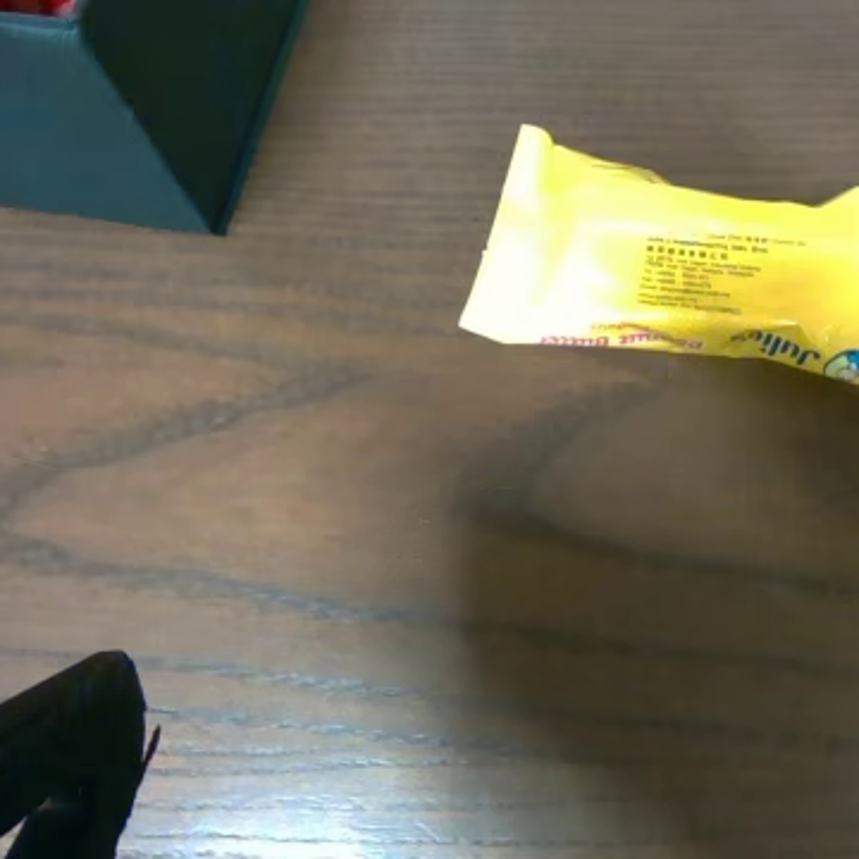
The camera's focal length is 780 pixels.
Which way must the yellow packet move to reach the box at (89, 115), left or right?
Answer:
left
Will the fingertips stop short of the yellow packet if the gripper is pushed forward 7in?
Answer:
no
To drag the box at (89, 115) across to the yellow packet, does it go up or down in the image?
Answer:
down
Assess: does a 8in forward motion of the gripper take the fingertips past the box at (89, 115)?
Answer:
yes
